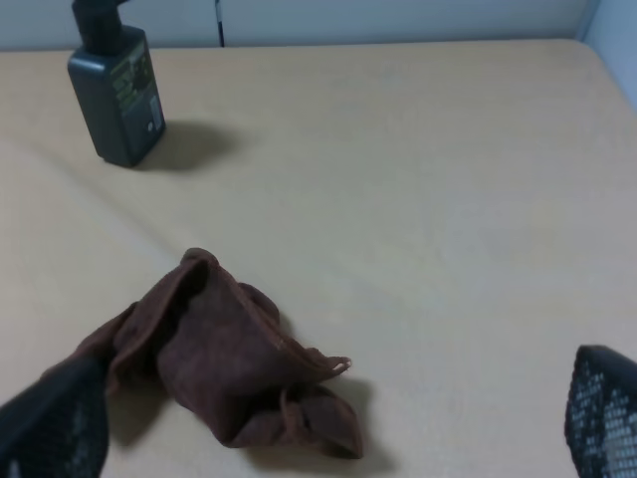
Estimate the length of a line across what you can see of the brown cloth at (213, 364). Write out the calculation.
True size ≈ 16.0 cm
Edge pixels: (133, 303), (333, 455)
Apparent size = √((333 − 133)² + (455 − 303)²) = 251 px
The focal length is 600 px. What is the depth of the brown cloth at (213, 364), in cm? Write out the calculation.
Depth = focal length × true size ÷ apparent size = 600 × 16.0 ÷ 251 = 38.2 cm
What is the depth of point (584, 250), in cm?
49.5
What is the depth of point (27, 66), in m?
0.620
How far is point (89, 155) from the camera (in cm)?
54.1
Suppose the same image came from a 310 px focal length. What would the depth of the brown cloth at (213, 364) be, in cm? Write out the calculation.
Depth = focal length × true size ÷ apparent size = 310 × 16.0 ÷ 251 = 19.8 cm
